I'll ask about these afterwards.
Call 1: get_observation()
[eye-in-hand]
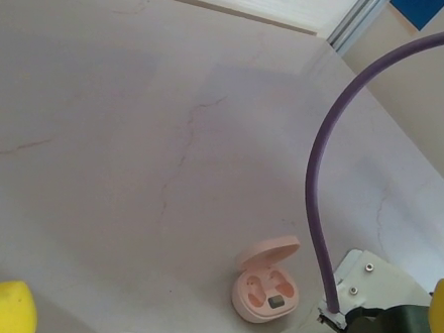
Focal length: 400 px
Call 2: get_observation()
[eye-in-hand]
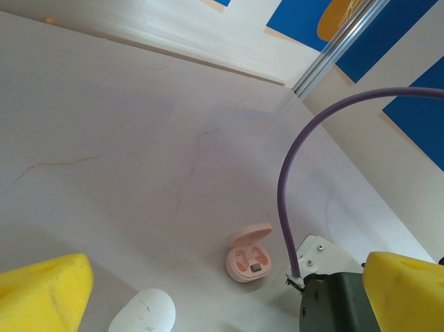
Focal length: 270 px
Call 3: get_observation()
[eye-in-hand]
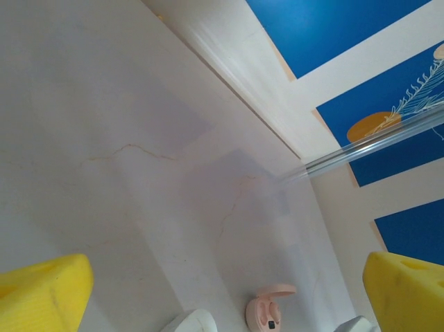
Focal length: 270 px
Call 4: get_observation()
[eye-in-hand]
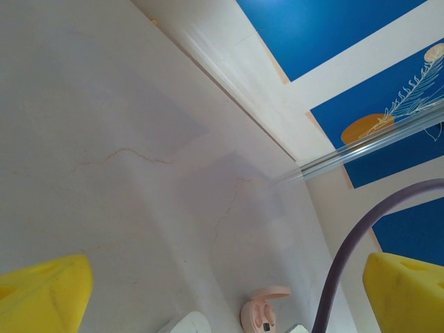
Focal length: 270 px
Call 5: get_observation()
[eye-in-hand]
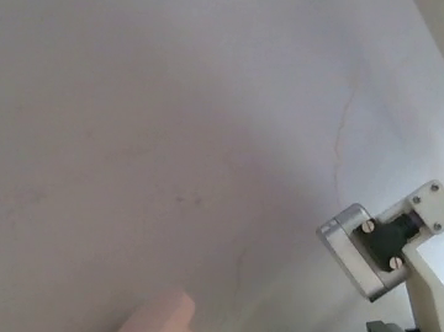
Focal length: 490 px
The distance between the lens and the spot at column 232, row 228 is 29 centimetres.
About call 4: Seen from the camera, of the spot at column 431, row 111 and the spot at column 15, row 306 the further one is the spot at column 431, row 111.
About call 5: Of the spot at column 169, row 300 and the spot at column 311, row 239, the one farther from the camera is the spot at column 311, row 239.
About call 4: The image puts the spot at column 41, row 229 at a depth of 18 centimetres.
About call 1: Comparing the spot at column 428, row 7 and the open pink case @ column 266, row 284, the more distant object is the spot at column 428, row 7.
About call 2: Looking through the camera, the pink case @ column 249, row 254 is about 31 centimetres away.
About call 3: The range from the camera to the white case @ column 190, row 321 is 21 centimetres.
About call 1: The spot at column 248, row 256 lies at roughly 30 centimetres from the camera.
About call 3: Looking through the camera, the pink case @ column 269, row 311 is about 32 centimetres away.
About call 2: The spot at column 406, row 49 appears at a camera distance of 69 centimetres.
